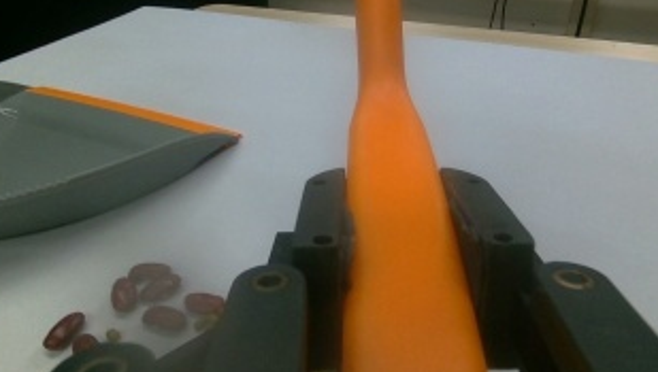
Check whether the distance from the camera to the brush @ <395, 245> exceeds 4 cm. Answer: Yep
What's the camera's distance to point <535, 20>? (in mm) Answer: Looks like 1274 mm.
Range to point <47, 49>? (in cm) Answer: I'd estimate 41.6 cm.
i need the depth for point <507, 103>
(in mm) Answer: Looks like 280 mm.
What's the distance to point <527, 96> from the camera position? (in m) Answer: 0.285 m, roughly.
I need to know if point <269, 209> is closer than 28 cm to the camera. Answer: Yep
